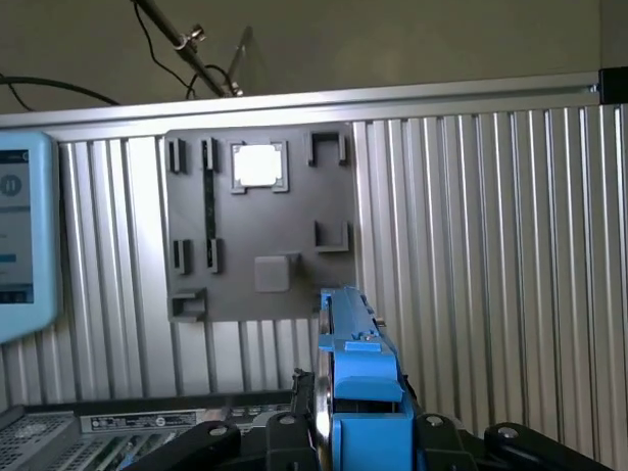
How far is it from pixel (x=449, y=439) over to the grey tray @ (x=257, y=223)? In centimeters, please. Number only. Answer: 37.6
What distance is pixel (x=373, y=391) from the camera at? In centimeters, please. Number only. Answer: 10.0
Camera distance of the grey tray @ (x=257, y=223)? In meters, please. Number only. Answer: 0.450
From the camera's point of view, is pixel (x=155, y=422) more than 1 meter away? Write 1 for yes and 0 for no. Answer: 0
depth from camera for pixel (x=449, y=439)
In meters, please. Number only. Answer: 0.091
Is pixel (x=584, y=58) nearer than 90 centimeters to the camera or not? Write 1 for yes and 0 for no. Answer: 0
